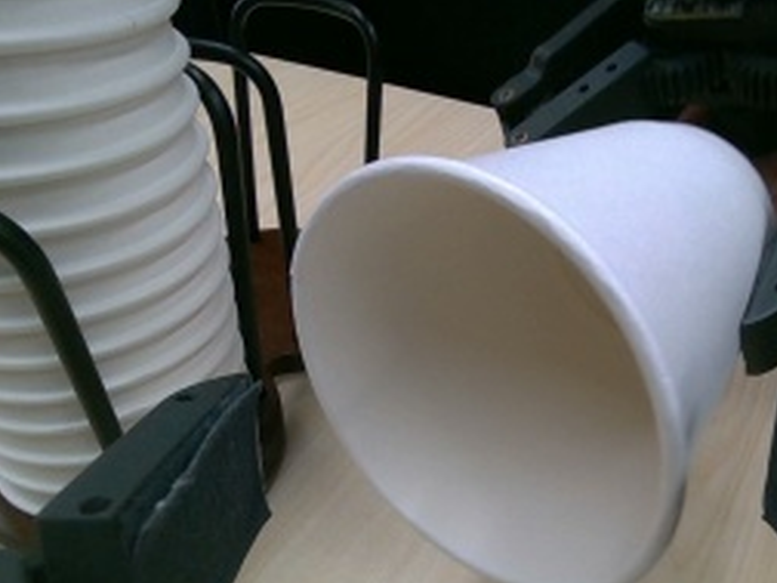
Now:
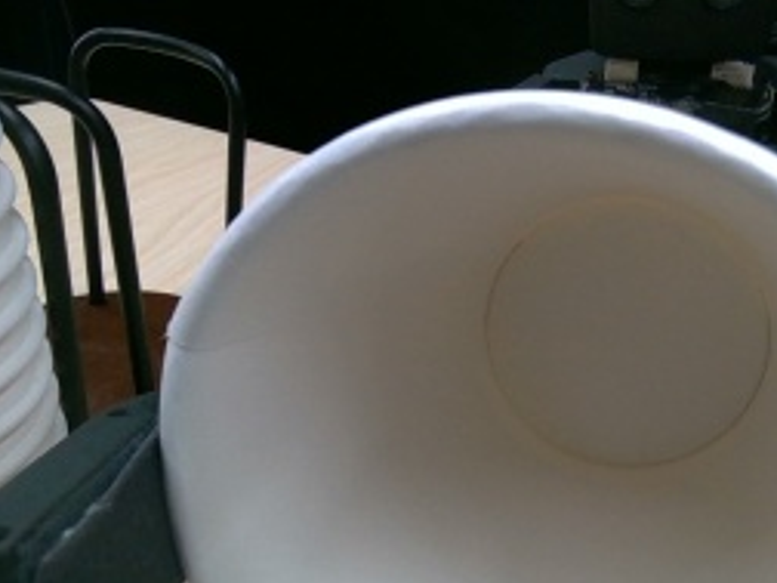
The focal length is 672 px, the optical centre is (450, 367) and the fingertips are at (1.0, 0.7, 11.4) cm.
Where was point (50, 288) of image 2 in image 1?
[231, 227]
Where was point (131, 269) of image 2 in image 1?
[290, 208]
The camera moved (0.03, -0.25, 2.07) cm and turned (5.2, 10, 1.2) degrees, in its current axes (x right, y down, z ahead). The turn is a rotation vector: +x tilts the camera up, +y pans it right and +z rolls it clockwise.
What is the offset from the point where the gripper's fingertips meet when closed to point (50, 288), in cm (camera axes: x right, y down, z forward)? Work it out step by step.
Same point in image 1: (231, 227)
Lens distortion: small
With the camera's turn undone = (231, 227) rotated by (-5.2, -10, -1.2) degrees = (94, 288)
Shift in x = 94 - 50 = 44 px
Pixels from centre = 94 - 450 = -356 px
Depth = (focal length * move right - pixels from centre * move ahead) / shift = (672 * 0.03 - (-356) * 2.07) / 44 = (20.16 - (-736.92)) / 44 = 757.08 / 44 = 17.2 cm
Right of the camera = (x - centre x) * depth / focal length = (50 - 450) * 17.2 / 672 = -10.2 cm
Down from the camera = (y - centre y) * depth / focal length = (288 - 367) * 17.2 / 672 = -2.0 cm
Offset = (right, down, depth) - fingertips = (-10.2, -2.0, 17.2) - (1.0, 0.7, 11.4) = (-11.2, -2.7, 5.8) cm
Between the fingers? no
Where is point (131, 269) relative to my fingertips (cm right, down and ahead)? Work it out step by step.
Same point in image 1: (290, 208)
Lens distortion: small
With the camera's turn undone = (290, 208) rotated by (-5.2, -10, -1.2) degrees = (160, 269)
Shift in x = 160 - 131 = 29 px
Pixels from centre = 160 - 450 = -290 px
Depth = (focal length * move right - pixels from centre * move ahead) / shift = (672 * 0.03 - (-290) * 2.07) / 29 = (20.16 - (-600.3)) / 29 = 620.46 / 29 = 21.4 cm
Right of the camera = (x - centre x) * depth / focal length = (131 - 450) * 21.4 / 672 = -10.2 cm
Down from the camera = (y - centre y) * depth / focal length = (269 - 367) * 21.4 / 672 = -3.1 cm
Offset = (right, down, depth) - fingertips = (-10.2, -3.1, 21.4) - (1.0, 0.7, 11.4) = (-11.2, -3.8, 10.0) cm
Between the fingers? no
